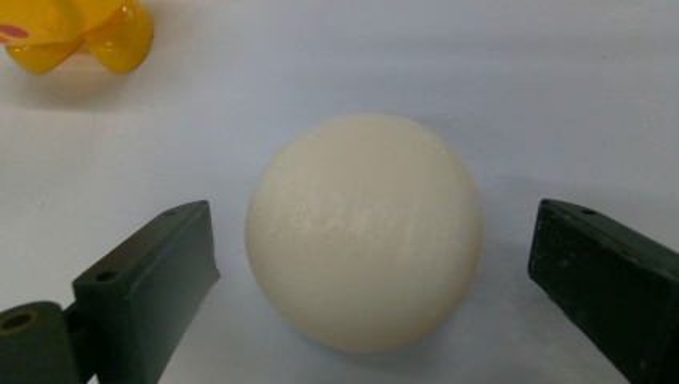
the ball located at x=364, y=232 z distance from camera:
3 inches
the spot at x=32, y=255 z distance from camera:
6 inches
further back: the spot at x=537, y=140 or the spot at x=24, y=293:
The spot at x=24, y=293
